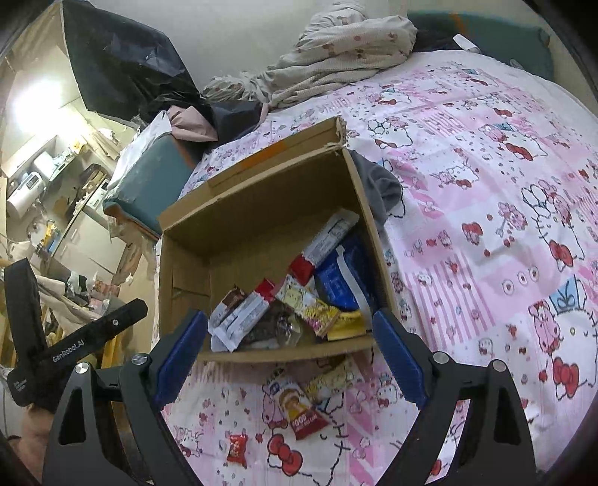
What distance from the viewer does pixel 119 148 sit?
2304mm

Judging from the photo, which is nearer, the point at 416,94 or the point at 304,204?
the point at 304,204

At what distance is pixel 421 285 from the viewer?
0.745 ft

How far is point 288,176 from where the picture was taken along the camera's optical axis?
9.55 inches

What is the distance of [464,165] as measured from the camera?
26.0cm

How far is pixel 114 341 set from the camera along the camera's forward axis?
3.692ft

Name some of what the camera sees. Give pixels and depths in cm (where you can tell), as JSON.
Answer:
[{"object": "pale yellow packet", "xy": [333, 381], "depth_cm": 21.3}, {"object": "biscuit packet", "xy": [299, 409], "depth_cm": 20.4}, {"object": "blue packet", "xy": [342, 282], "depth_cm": 23.7}, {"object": "yellow-and-pink wrapper", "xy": [310, 307], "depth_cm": 24.7}, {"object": "red candy", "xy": [237, 449]}, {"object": "dark clear-wrapped cookie", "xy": [269, 327]}]

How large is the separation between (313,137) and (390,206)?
178 mm

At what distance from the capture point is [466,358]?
15.4cm

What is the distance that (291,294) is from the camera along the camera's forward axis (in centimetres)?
26.7

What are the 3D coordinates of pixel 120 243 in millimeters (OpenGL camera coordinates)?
(-2085, 67, -2295)

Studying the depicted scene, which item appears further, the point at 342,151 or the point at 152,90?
the point at 152,90

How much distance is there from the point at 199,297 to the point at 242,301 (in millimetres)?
86

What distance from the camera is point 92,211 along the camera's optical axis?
6.296 ft

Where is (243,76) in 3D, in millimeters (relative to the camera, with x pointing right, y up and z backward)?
(-273, 1013, -1059)

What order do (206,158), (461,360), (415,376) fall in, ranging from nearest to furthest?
(415,376) < (461,360) < (206,158)

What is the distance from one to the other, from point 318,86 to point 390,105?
40.2 cm

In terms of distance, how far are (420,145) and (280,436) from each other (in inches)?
19.15
